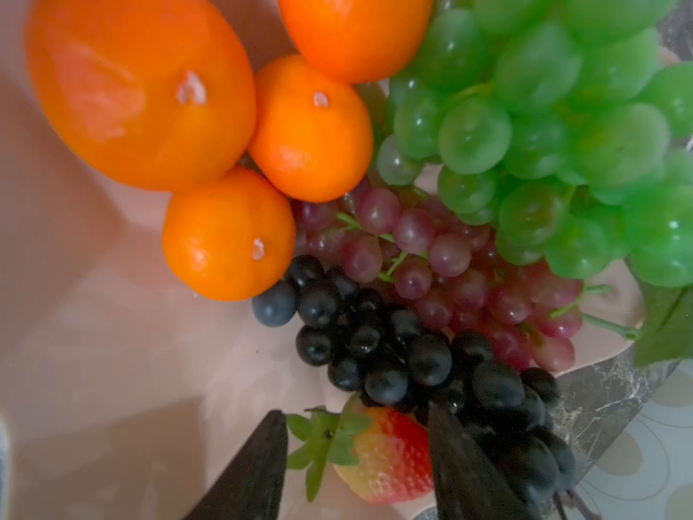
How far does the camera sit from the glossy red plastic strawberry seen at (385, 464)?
around 115 millimeters

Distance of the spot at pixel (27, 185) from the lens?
around 71 millimeters

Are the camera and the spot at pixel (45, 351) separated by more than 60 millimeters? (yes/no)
yes

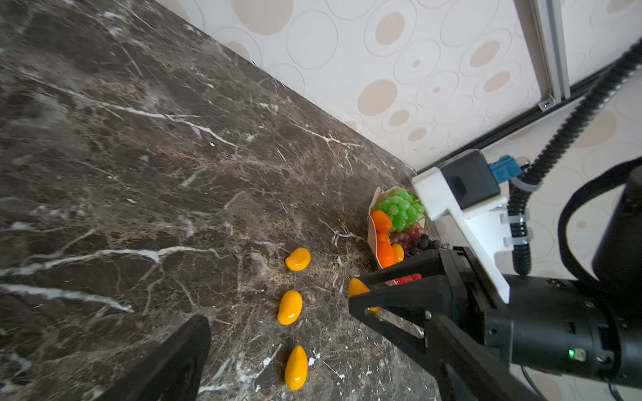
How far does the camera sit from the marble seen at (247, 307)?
around 260 millimeters

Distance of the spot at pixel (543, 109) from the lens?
around 663 millimeters

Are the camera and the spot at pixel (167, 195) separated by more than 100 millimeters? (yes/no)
yes

